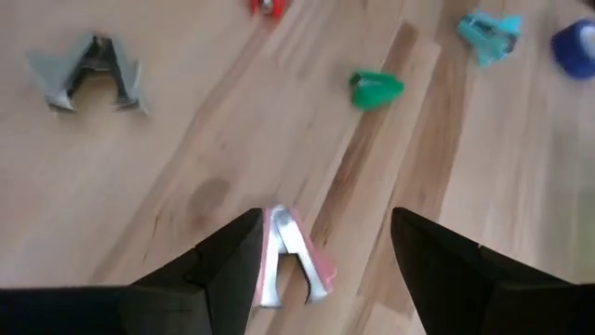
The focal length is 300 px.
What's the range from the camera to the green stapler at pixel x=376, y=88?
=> 21.8 cm
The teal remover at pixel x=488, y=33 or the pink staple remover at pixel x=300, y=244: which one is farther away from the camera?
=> the teal remover
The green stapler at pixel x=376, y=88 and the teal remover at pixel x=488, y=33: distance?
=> 14.9 cm
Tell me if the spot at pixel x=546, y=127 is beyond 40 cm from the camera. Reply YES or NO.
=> NO
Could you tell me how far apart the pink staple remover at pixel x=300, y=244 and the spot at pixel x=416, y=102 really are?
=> 15.4 cm
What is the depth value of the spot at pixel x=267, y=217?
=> 18.2 cm
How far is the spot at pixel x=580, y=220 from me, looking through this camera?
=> 27.5 cm
